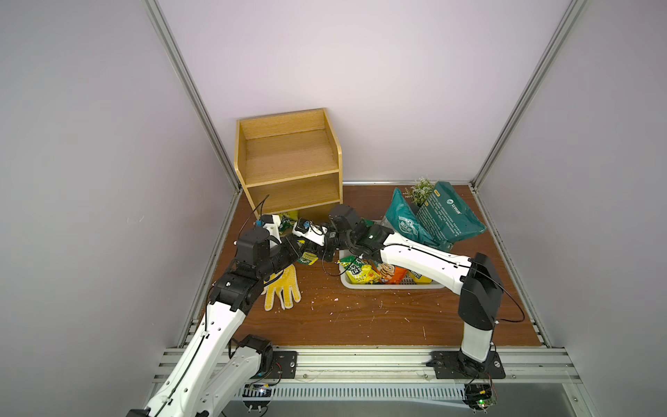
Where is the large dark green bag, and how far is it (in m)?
(445, 217), 0.775 m
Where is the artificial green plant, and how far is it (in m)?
(419, 193), 0.964 m
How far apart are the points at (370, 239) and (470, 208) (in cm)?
35.3
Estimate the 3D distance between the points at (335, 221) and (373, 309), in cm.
41.7
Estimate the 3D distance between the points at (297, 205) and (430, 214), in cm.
47.1
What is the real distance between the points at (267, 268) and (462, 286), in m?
0.411
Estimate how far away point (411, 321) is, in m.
0.833
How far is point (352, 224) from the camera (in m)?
0.600
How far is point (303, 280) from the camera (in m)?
0.928
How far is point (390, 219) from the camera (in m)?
0.814
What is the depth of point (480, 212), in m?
1.169
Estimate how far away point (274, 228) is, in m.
0.668
